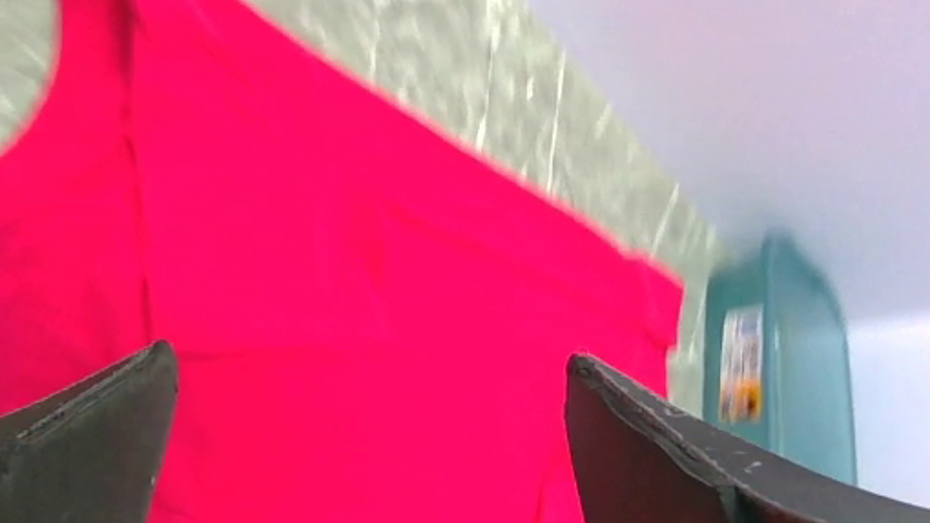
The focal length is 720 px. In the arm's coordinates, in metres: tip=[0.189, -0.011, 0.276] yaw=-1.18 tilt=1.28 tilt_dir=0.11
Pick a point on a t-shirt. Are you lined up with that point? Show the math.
T-shirt: pixel (372, 305)
Spot straight below the gripper: (11, 432)
Error right in the picture ≈ 0.217 m
Error up in the picture ≈ 0.101 m
Picture right, in the arm's axes = (cos(yaw), sin(yaw)) = (cos(-1.18), sin(-1.18)) = (0.381, -0.925)
Picture up, in the arm's axes = (-sin(yaw), cos(yaw)) = (0.925, 0.381)
Move = error right × picture right + error up × picture up = 0.217 × (0.381, -0.925) + 0.101 × (0.925, 0.381) = (0.176, -0.162) m
Target = tip + move = (0.189, -0.011) + (0.176, -0.162) = (0.365, -0.173) m
Distance to move = √(0.176² + (-0.162)²) = 0.239 m
Lined up (within 0.02 m)? 0.239 ≥ 0.02, so no
